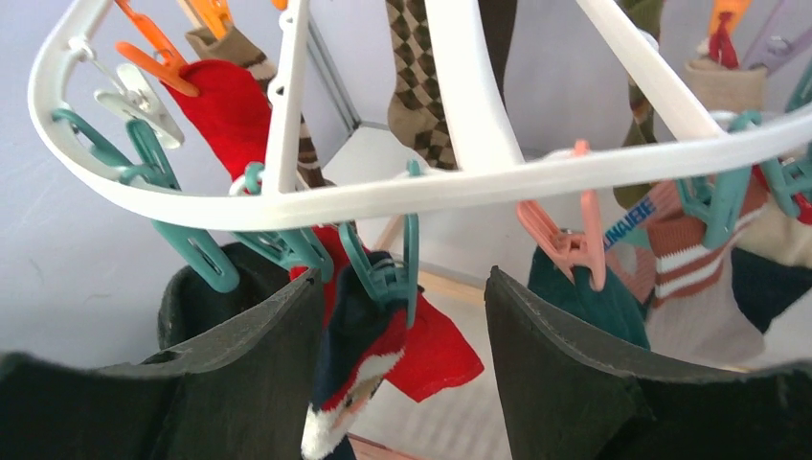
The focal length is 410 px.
Question: Swiping the red sock near <227, 112> away from the gripper: right or left, from the camera's view?
Answer: Left.

Question: To drag the teal clip near <387, 278> away from the red sock near <227, 112>, should I pull it leftward in the picture?
Answer: No.

Question: Counting pixel rows from the top of the image, which of the teal clip near <387, 278> or the red sock near <227, 112> has the lower row index?
Answer: The red sock.

